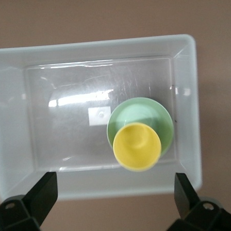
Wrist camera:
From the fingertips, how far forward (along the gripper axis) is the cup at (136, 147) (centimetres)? 18.9
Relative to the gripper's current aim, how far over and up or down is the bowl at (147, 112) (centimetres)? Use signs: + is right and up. +4.6, +3.8
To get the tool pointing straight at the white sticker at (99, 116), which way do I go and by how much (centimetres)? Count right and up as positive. -4.9, +2.6
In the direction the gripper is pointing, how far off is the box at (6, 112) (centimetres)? 18.1
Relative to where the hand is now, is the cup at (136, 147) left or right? right
